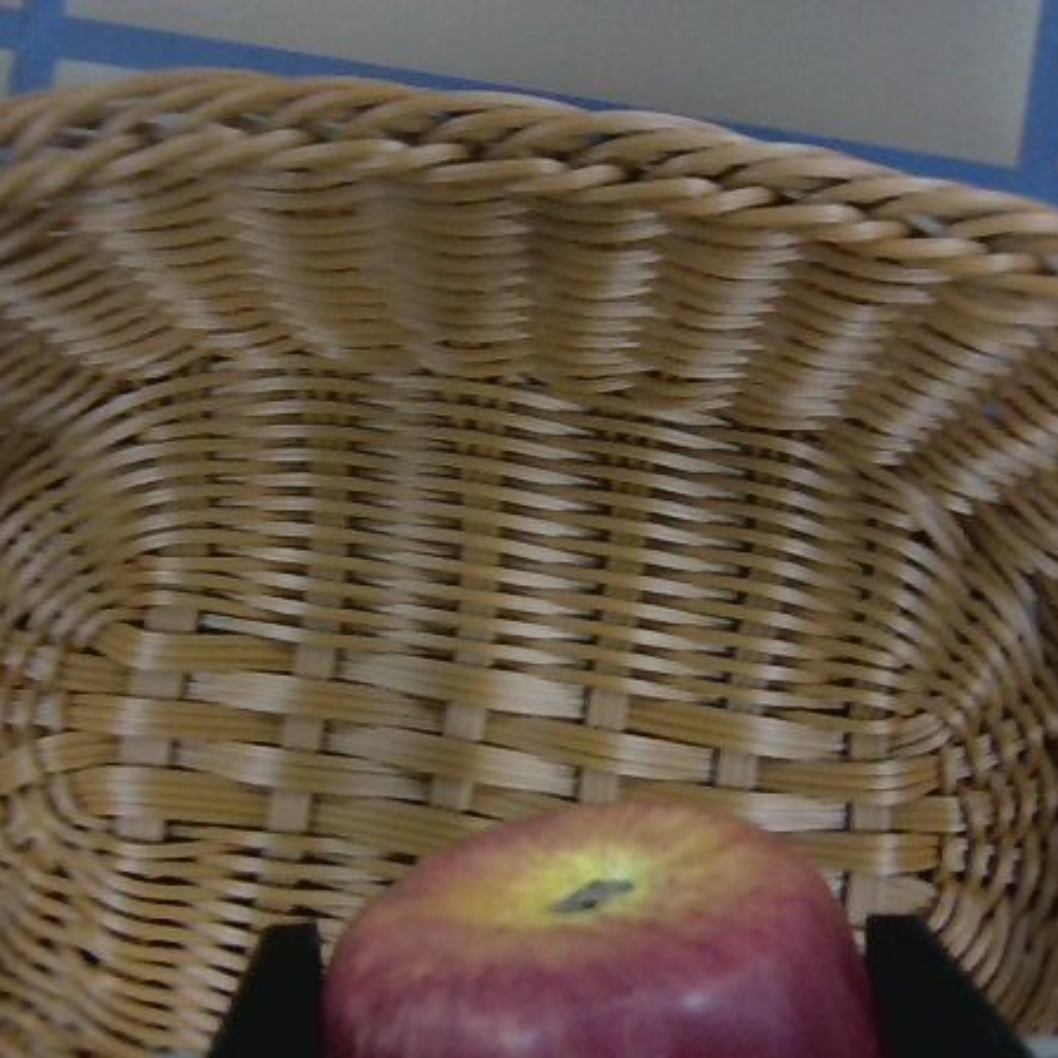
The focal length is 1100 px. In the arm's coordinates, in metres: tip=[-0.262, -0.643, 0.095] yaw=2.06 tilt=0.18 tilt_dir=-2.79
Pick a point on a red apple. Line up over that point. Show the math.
Red apple: pixel (615, 967)
Spot straight below the gripper: (588, 962)
Offset right in the image ≈ 0.000 m
Offset up in the image ≈ 0.008 m
Image right, in the arm's axes = (cos(yaw), sin(yaw)) = (cos(2.06), sin(2.06)) = (-0.470, 0.883)
Image up, in the arm's axes = (-sin(yaw), cos(yaw)) = (-0.883, -0.470)
Move = offset right × image right + offset up × image up = 0.000 × (-0.470, 0.883) + 0.008 × (-0.883, -0.470) = (-0.007, -0.004) m
Goal = tip + move = (-0.262, -0.643) + (-0.007, -0.004) = (-0.269, -0.647) m
Distance to move = √((-0.007)² + (-0.004)²) = 0.008 m
Lined up to begin with (within 0.02 m)? 0.008 < 0.02, so yes
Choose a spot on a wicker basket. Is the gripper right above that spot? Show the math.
Wicker basket: pixel (284, 485)
Spot straight below the gripper: (588, 962)
Offset right in the image ≈ -0.059 m
Offset up in the image ≈ 0.082 m
Image right, in the arm's axes = (cos(yaw), sin(yaw)) = (cos(2.06), sin(2.06)) = (-0.470, 0.883)
Image up, in the arm's axes = (-sin(yaw), cos(yaw)) = (-0.883, -0.470)
Move = offset right × image right + offset up × image up = -0.059 × (-0.470, 0.883) + 0.082 × (-0.883, -0.470) = (-0.045, -0.091) m
Goal = tip + move = (-0.262, -0.643) + (-0.045, -0.091) = (-0.307, -0.734) m
Distance to move = √((-0.045)² + (-0.091)²) = 0.102 m
Lined up (within 0.02 m)? 0.102 ≥ 0.02, so no
